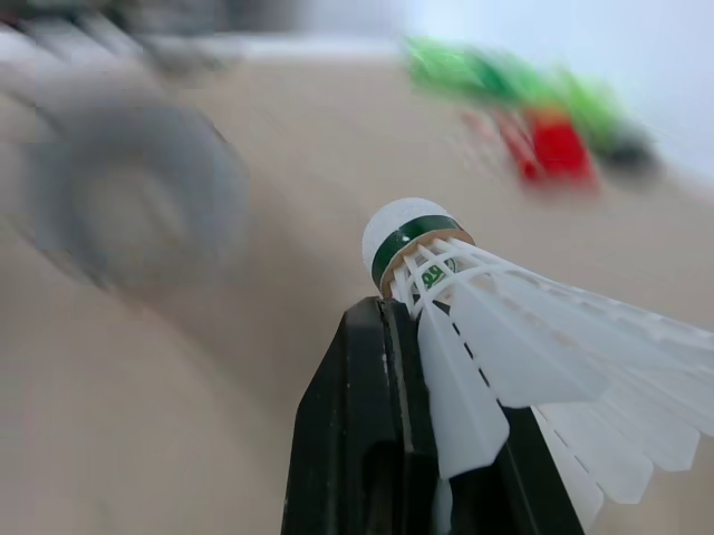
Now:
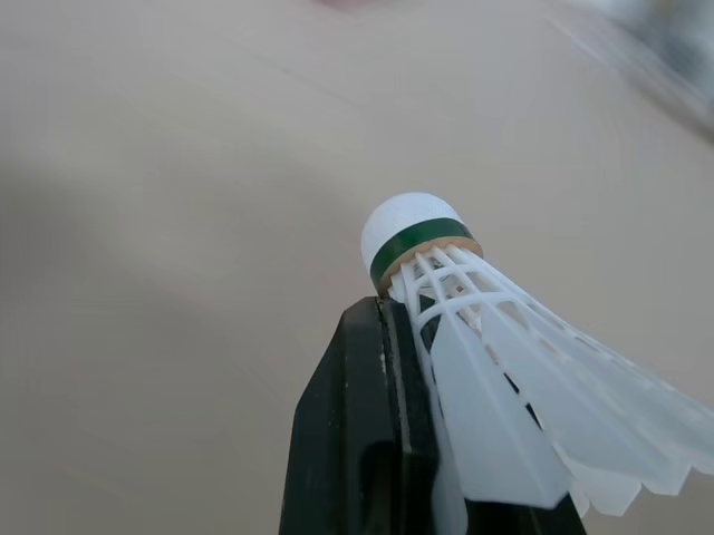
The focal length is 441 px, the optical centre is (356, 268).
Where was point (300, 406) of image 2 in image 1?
on the gripper
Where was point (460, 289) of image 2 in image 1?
moved
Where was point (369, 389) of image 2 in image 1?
on the gripper
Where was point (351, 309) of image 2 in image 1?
on the gripper
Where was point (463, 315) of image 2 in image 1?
moved
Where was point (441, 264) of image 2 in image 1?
moved
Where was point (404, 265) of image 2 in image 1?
moved
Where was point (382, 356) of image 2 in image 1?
on the gripper
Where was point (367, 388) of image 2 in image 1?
on the gripper
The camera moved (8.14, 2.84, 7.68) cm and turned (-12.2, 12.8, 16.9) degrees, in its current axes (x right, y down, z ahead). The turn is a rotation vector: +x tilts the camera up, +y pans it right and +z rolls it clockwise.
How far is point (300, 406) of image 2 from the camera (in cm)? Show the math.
Match in image 1: it moves with the camera, so can't triangulate
Estimated depth ≈ 6.8 cm
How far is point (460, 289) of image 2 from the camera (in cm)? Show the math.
Match in image 1: it moved, so can't triangulate
Estimated depth ≈ 8.2 cm
